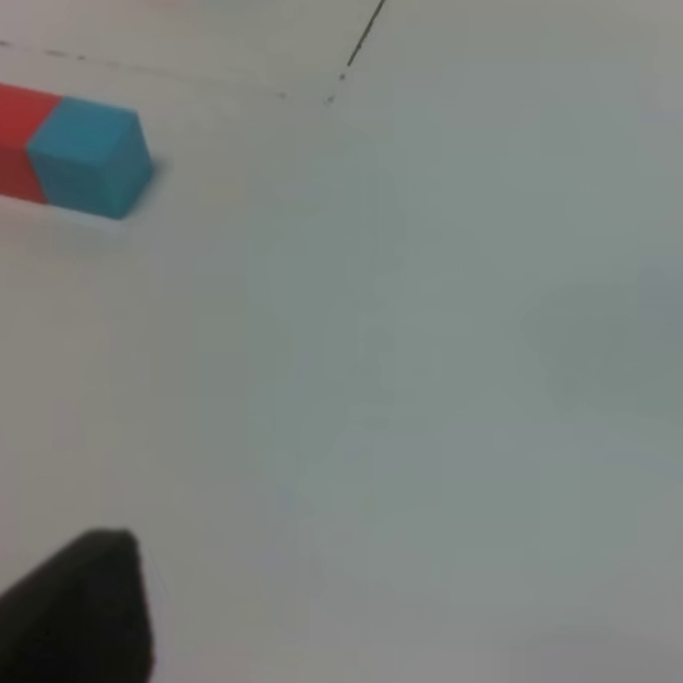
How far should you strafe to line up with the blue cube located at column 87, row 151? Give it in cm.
17.5 left

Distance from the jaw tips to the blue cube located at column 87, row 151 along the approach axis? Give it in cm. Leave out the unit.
38.6

